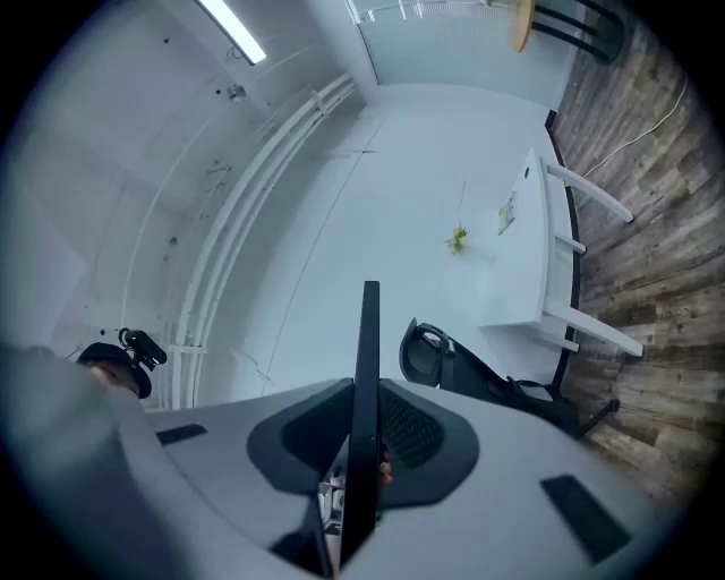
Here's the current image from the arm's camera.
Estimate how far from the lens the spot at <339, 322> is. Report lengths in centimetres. The depth is 127.4 cm.
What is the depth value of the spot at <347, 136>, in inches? I'd estimate 70.6 in.
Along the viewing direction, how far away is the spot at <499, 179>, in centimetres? It's 108.3 cm away.
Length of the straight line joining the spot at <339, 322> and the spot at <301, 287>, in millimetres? Straight line: 485 mm.
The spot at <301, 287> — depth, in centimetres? Roughly 145.2 cm from the viewpoint.
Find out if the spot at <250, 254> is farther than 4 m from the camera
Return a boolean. false
